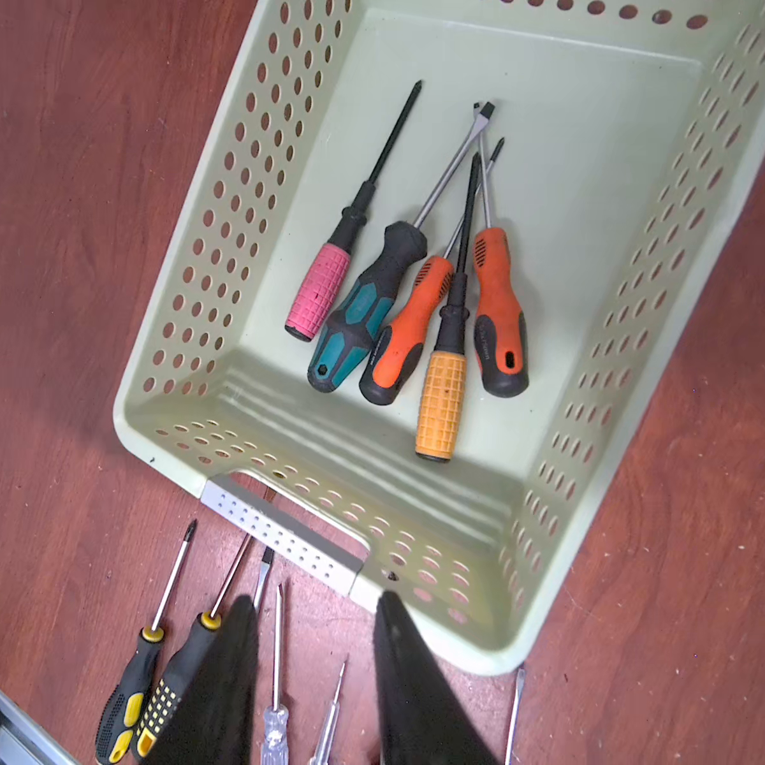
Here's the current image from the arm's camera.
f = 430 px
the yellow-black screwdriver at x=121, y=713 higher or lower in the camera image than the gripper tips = lower
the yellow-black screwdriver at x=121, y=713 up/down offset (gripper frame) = down by 22.9 centimetres
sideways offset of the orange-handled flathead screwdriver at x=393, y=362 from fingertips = right by 3.6 centimetres
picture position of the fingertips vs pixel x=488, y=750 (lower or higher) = higher
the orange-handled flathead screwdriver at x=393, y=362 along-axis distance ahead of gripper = 15.0 centimetres
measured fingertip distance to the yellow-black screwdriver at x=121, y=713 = 28.5 centimetres
